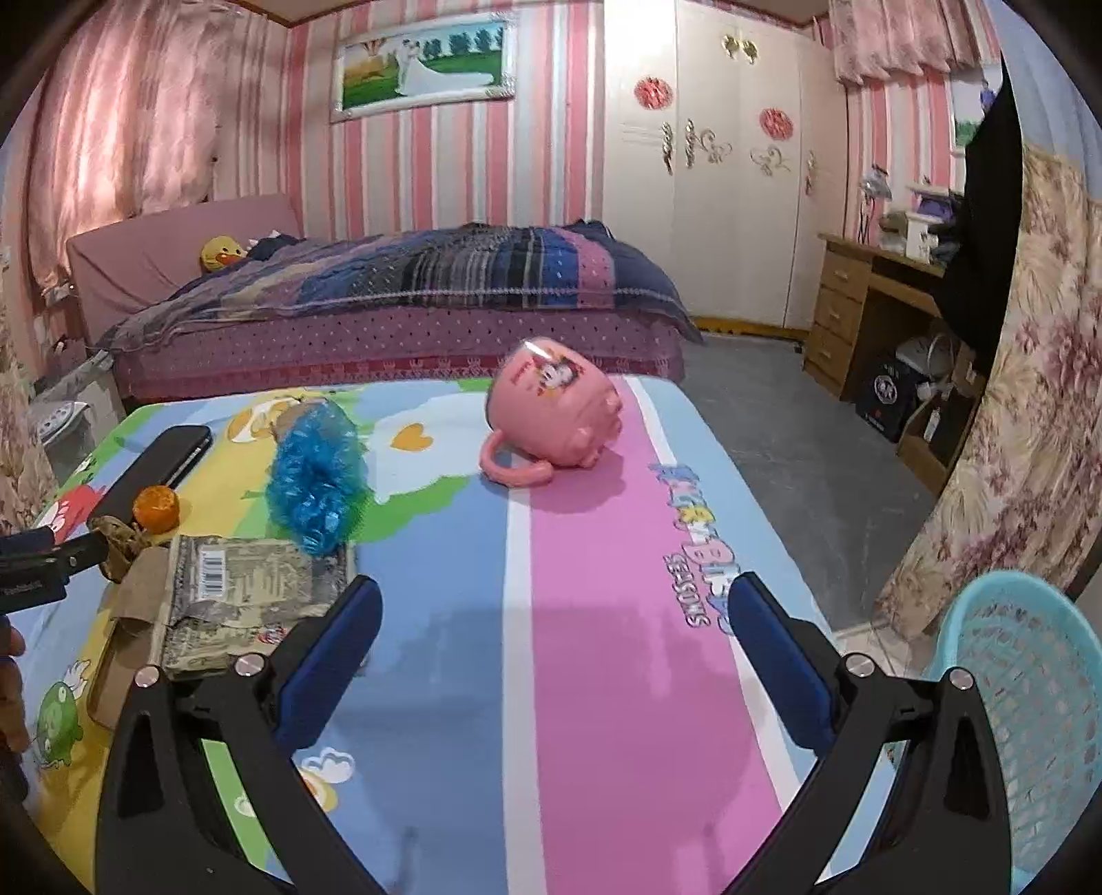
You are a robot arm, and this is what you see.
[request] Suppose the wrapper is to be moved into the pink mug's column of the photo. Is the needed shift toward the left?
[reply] no
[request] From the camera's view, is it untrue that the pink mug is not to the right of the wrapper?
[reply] yes
